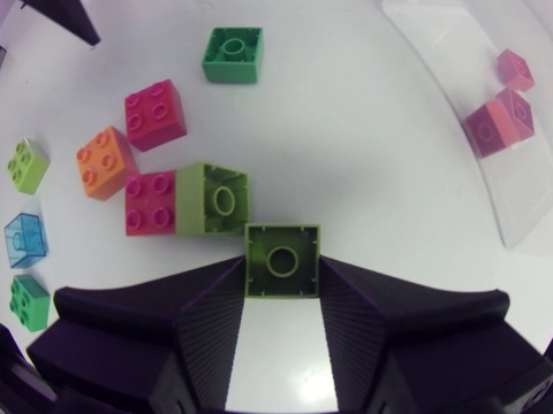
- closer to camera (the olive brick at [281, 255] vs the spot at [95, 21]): the olive brick at [281, 255]
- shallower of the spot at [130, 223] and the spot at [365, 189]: the spot at [130, 223]
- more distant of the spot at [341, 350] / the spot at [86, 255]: the spot at [86, 255]
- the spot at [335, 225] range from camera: 138 millimeters
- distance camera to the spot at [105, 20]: 163 millimeters
